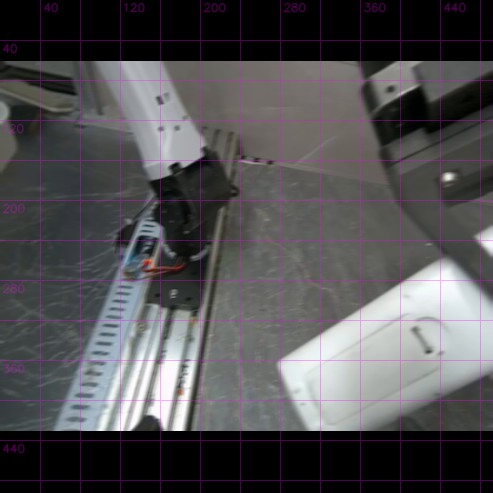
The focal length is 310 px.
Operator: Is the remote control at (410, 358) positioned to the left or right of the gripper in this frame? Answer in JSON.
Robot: {"value": "right"}
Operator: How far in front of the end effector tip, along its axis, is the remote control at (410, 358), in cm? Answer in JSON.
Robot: {"value_cm": 4.1}
